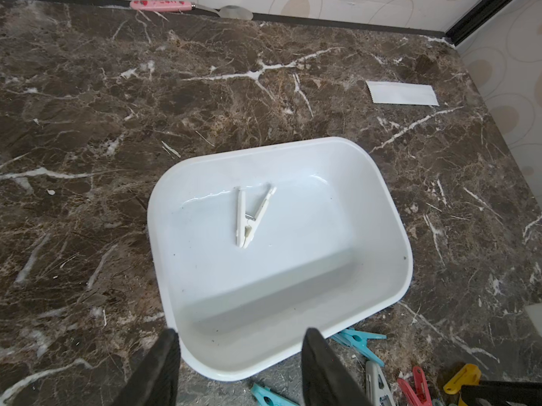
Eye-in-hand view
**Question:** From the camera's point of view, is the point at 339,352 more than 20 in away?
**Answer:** no

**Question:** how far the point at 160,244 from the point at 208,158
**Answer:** 3.1 in

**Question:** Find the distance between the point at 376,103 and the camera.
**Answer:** 17.2 in

